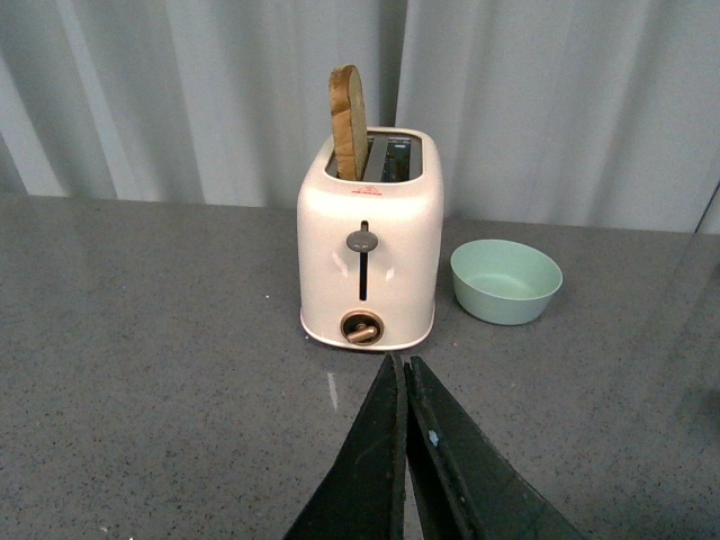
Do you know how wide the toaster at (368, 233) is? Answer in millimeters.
121
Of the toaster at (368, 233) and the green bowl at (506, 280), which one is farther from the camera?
green bowl
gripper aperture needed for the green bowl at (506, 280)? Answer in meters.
0.115
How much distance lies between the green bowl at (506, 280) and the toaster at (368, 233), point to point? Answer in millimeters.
271
